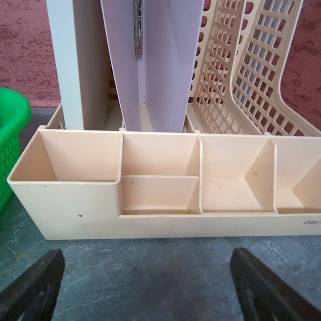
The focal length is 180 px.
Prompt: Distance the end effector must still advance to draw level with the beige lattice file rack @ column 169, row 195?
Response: 100 mm

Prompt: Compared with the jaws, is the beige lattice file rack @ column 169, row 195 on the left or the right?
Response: right

